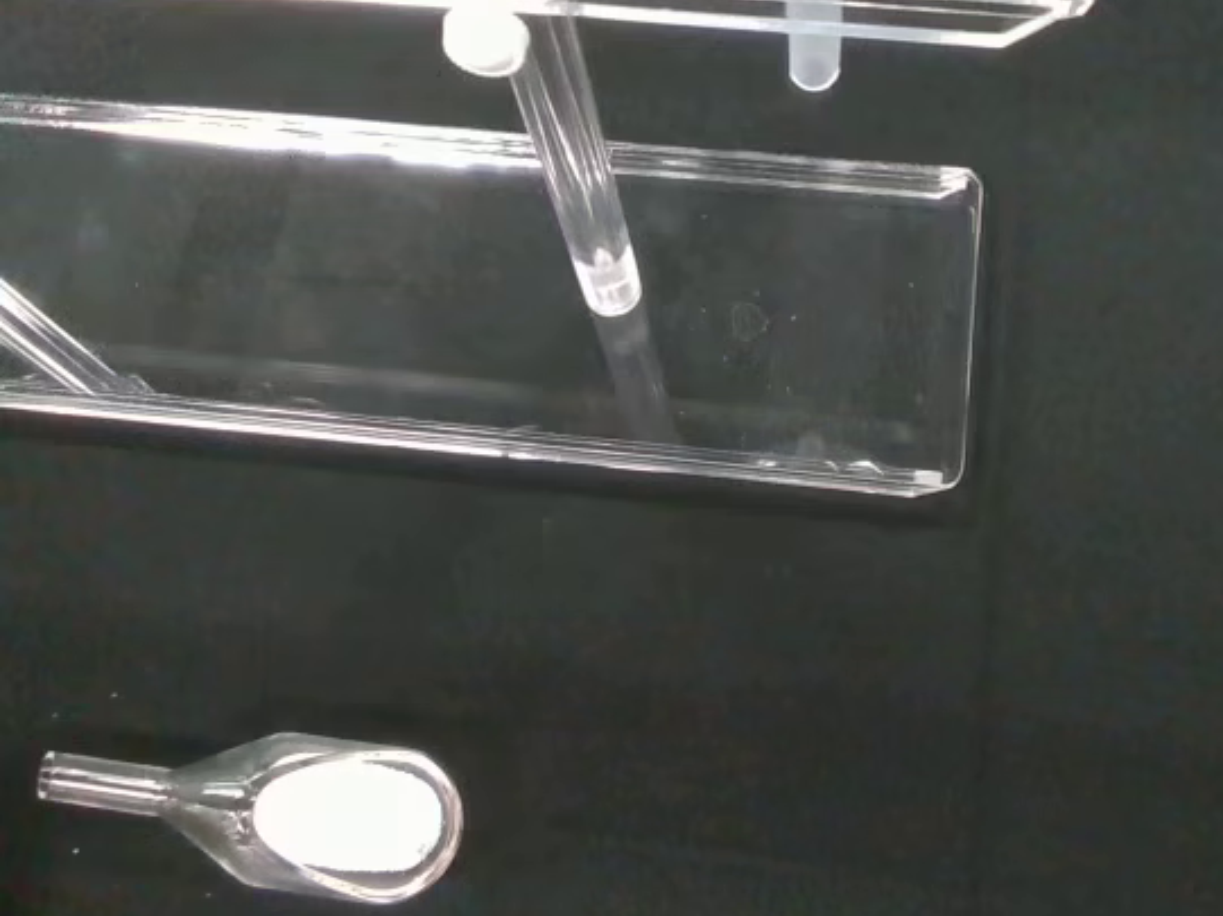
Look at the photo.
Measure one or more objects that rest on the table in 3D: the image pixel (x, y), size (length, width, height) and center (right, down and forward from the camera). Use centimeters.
glass weighing funnel: [297, 813], [10.3, 3.3, 2.0], [-8.6, 8.3, 33.9] cm

